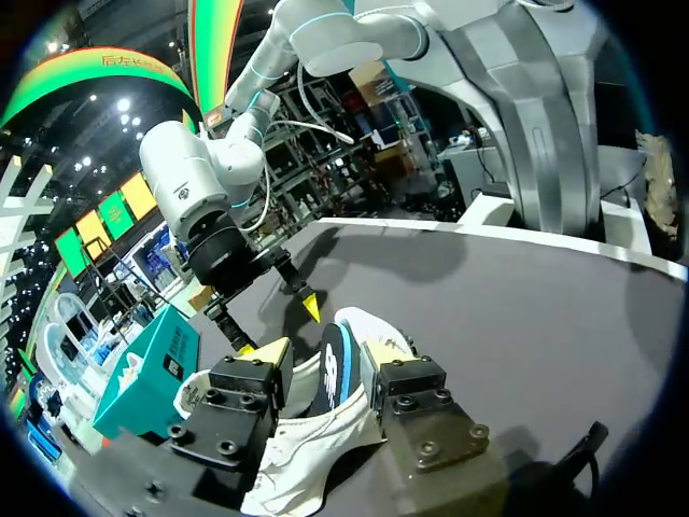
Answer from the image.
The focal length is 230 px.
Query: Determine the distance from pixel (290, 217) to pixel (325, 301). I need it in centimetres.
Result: The distance is about 213.5 centimetres.
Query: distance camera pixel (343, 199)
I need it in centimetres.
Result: Its depth is about 317.3 centimetres.
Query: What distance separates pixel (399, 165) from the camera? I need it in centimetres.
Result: Its depth is about 338.4 centimetres.
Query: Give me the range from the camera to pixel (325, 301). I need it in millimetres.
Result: Somewhere near 436 millimetres.
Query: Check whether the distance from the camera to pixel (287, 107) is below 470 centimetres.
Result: Yes.
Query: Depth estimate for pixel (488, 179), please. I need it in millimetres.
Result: The camera is 858 millimetres from pixel (488, 179).
